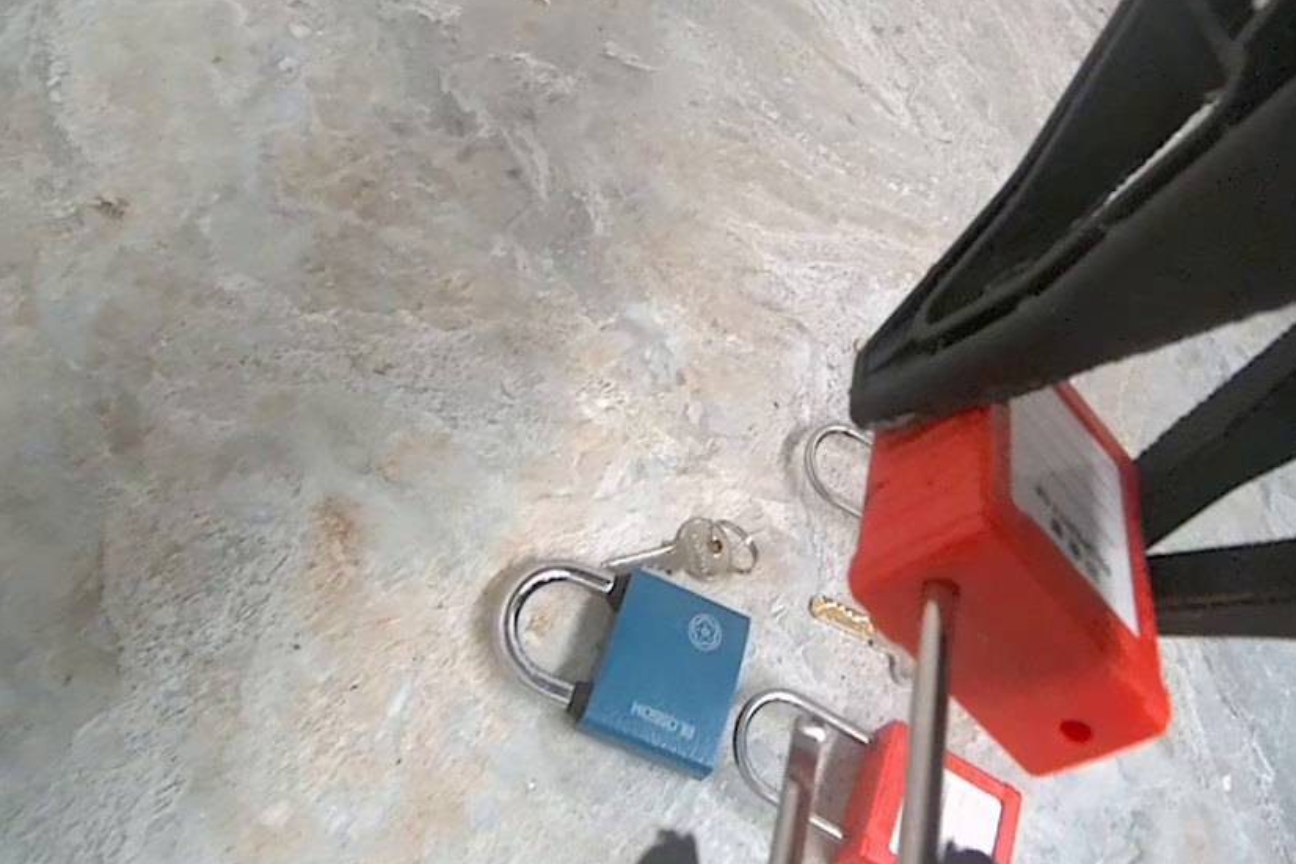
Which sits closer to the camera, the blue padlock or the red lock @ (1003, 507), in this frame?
The red lock

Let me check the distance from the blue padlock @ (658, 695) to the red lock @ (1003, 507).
Roughly 20.1cm

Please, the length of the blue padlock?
Roughly 7.0cm

